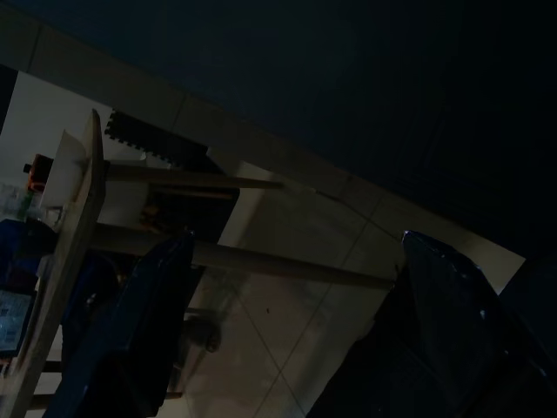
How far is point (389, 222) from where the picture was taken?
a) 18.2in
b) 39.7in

b

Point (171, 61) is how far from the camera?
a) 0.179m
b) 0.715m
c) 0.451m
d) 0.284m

d

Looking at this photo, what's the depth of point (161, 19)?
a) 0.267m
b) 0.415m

a

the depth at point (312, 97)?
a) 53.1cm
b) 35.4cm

b

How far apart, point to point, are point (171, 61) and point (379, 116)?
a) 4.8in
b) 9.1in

b

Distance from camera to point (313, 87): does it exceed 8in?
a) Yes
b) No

a

